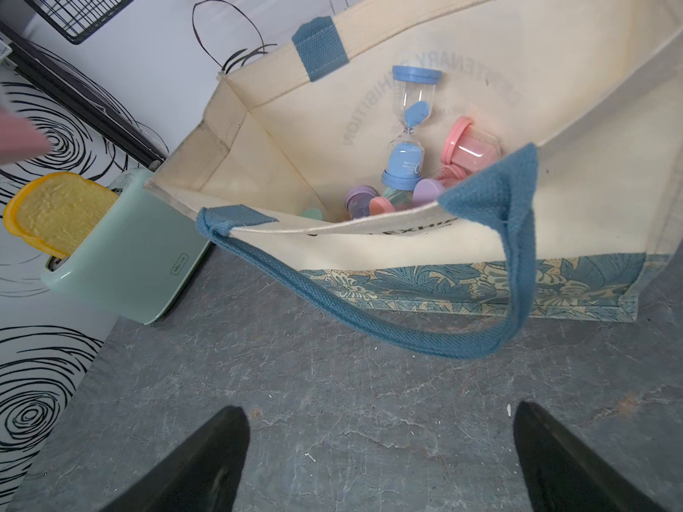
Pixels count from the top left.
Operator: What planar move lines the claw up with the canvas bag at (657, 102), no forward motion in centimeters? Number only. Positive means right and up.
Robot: (10.8, 8.8)
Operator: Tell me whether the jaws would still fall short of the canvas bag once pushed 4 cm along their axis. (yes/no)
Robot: Yes
